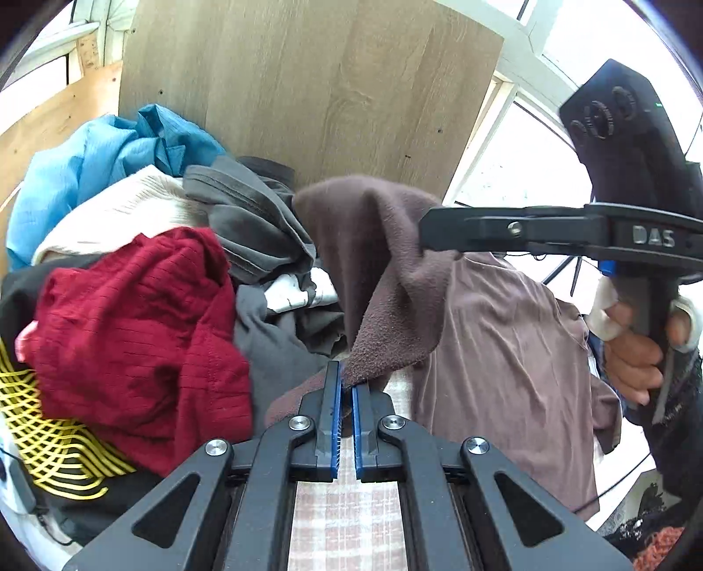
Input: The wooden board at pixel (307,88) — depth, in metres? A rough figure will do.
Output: 0.26 metres
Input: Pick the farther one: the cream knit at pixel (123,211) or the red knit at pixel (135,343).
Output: the cream knit
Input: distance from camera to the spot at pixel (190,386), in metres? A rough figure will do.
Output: 0.13 metres
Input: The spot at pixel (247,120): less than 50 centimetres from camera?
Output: yes
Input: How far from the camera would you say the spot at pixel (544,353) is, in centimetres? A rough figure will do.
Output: 37 centimetres
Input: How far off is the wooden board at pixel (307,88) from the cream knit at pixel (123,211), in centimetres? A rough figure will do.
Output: 25 centimetres
